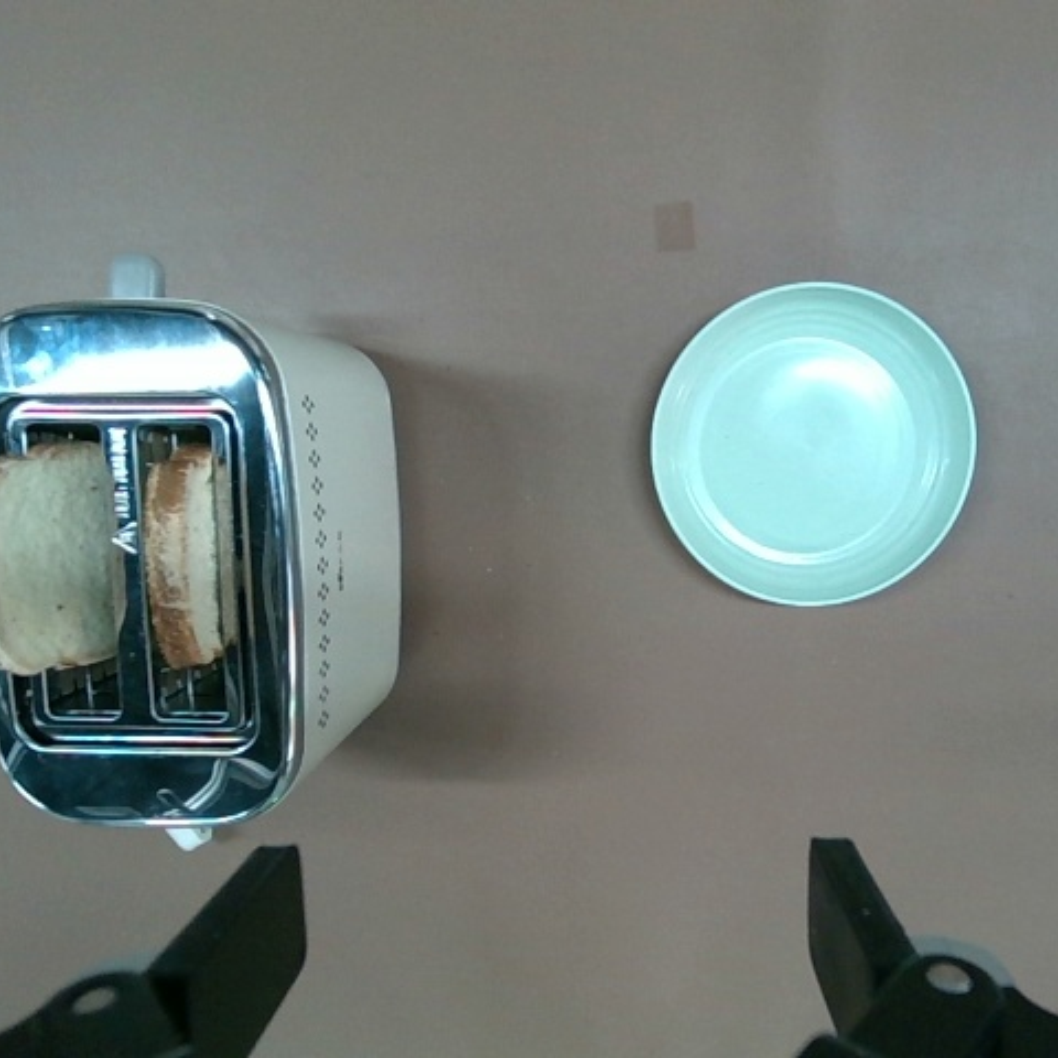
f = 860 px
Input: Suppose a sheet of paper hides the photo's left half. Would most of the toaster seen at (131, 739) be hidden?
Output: yes
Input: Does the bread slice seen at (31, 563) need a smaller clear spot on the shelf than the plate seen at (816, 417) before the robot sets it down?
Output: yes
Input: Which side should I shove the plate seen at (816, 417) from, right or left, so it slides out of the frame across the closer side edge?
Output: left
